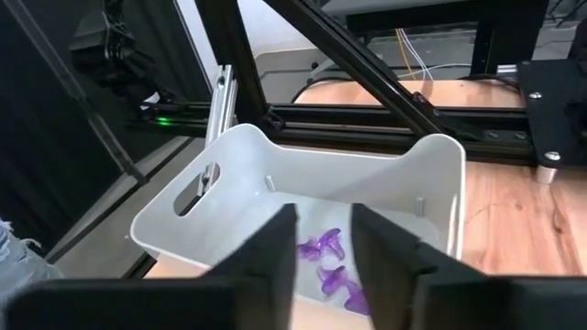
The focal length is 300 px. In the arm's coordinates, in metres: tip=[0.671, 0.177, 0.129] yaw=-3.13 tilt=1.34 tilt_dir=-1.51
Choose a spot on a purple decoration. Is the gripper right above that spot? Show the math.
Purple decoration: pixel (333, 278)
Spot straight below the gripper: below the image
Offset right in the image ~ -0.008 m
Offset up in the image ~ 0.055 m
Image right, in the arm's axes = (cos(yaw), sin(yaw)) = (cos(-3.13), sin(-3.13)) = (-1.000, -0.012)
Image up, in the arm's axes = (-sin(yaw), cos(yaw)) = (0.012, -1.000)
Move = offset right * image right + offset up * image up = -0.008 * (-1.000, -0.012) + 0.055 * (0.012, -1.000) = (0.009, -0.055) m
Goal = tip + move = (0.671, 0.177) + (0.009, -0.055) = (0.680, 0.122) m
Length of the move = sqrt(0.009**2 + (-0.055)**2) = 0.056 m
Lined up (within 0.02 m)? 0.056 >= 0.02, so no
